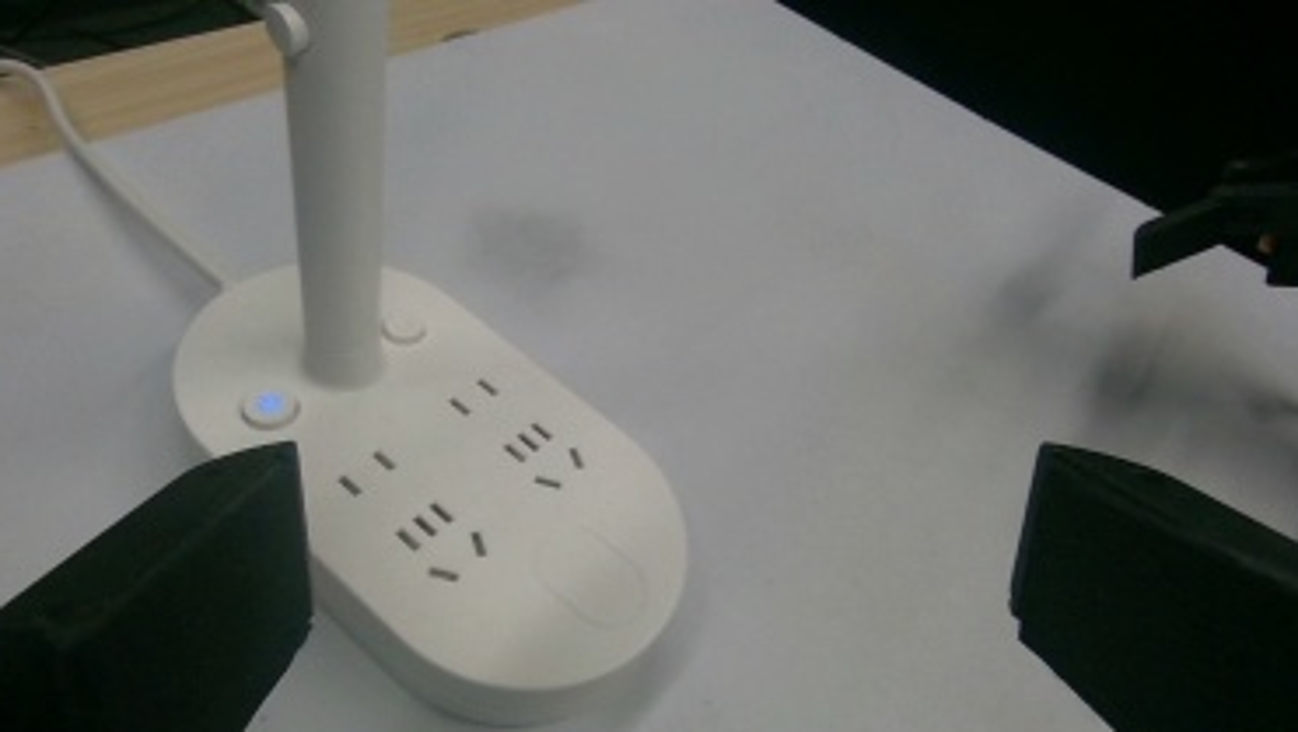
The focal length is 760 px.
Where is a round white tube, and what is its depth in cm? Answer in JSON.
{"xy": [337, 68], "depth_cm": 15.8}
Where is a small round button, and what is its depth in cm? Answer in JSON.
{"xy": [267, 411], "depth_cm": 22.2}
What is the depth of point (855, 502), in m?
0.297
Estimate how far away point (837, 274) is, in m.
0.387
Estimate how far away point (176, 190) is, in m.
0.317
